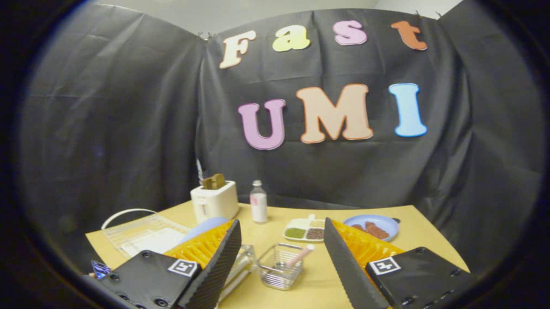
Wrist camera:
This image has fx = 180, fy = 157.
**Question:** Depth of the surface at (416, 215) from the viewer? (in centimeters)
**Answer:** about 53.6 cm

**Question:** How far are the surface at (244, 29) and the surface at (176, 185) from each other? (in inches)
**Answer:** about 51.1 in

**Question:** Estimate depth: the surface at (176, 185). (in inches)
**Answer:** about 36.7 in

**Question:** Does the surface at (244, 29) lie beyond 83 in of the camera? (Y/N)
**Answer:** N

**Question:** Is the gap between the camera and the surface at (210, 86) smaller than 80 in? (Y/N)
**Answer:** Y

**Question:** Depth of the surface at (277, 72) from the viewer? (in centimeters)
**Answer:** about 94.1 cm

